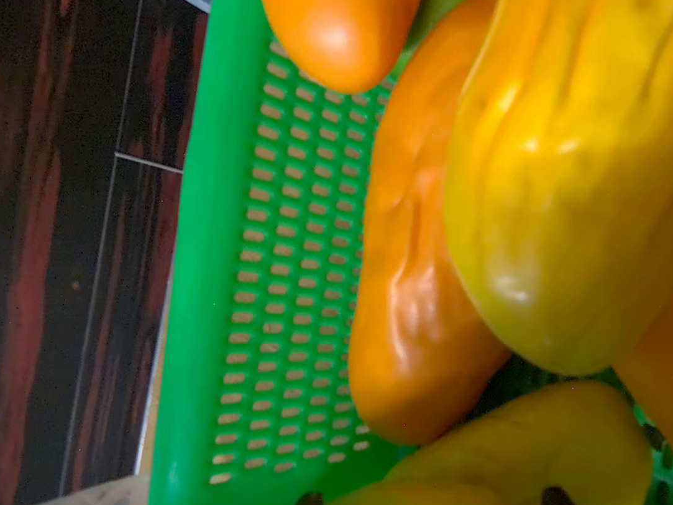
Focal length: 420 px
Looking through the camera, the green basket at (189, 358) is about 16.3 centimeters away.
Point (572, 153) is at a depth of 5.7 centimeters.
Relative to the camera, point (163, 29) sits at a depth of 51.4 centimeters.
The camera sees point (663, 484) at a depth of 10.6 centimeters.
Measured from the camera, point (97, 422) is 54.3 centimeters away.
